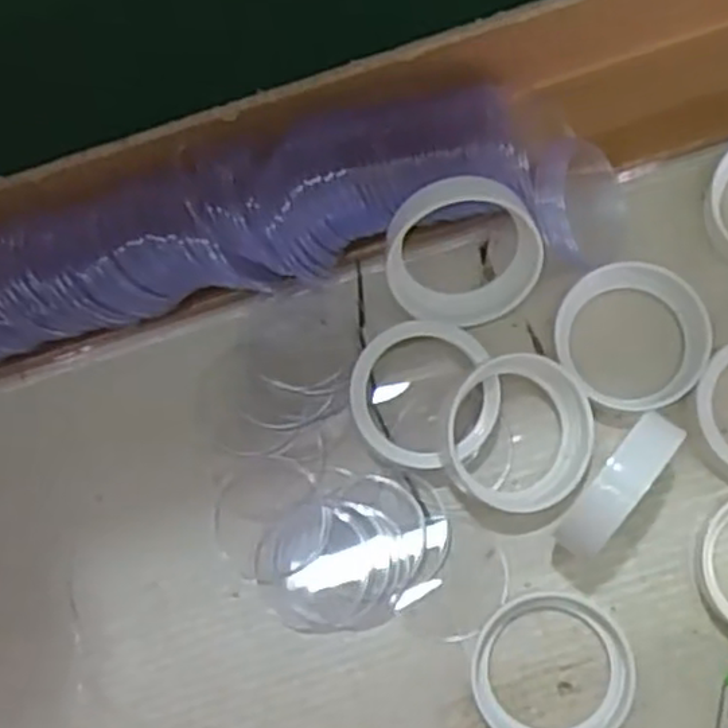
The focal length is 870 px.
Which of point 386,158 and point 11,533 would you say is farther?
point 11,533

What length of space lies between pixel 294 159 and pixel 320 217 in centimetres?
2.1

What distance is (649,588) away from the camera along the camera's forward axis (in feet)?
0.979

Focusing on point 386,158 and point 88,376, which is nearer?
point 386,158

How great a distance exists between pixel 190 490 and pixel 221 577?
0.034 metres

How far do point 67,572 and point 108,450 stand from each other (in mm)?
47

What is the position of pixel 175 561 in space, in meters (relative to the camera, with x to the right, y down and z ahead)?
(-0.069, 0.073, 0.317)

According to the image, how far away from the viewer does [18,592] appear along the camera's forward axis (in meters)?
0.323

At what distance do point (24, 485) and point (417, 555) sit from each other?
152 mm

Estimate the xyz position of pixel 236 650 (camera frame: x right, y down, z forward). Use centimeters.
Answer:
(-4.6, 10.3, 30.8)

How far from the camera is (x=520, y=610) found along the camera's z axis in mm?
289

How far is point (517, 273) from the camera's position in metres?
0.315

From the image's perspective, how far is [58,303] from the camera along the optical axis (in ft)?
1.017

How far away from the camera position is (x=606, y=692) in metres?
0.289

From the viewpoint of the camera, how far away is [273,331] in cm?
33.5

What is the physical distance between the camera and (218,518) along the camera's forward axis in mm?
318

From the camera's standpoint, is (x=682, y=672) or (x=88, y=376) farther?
(x=88, y=376)

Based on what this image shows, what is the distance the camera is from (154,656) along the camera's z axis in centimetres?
31.0

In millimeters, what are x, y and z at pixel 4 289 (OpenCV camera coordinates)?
(-125, -25, 307)

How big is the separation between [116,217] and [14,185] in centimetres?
3.8

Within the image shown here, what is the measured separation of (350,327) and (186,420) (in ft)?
0.232
